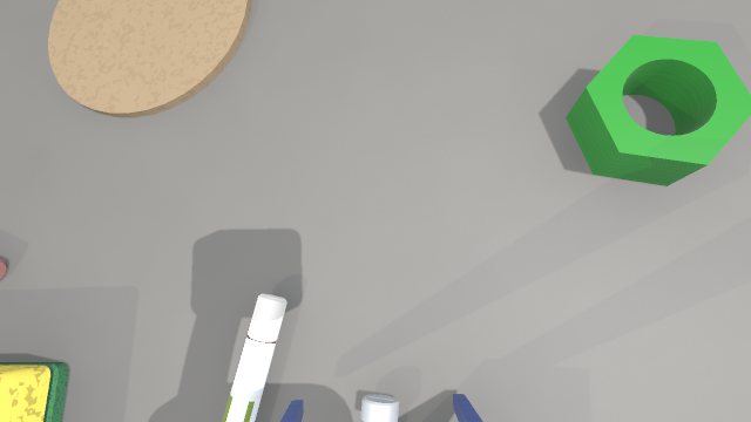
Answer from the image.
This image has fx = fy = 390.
sideways offset of the coaster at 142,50 from fingertips	left 10.1 cm
the nut lateral position vs fingertips	right 9.4 cm
the spot at 285,46 vertical offset from gripper line, end-effector frame	up 12.6 cm
the nut vertical alignment error from the tool axis, hand camera	up 9.7 cm
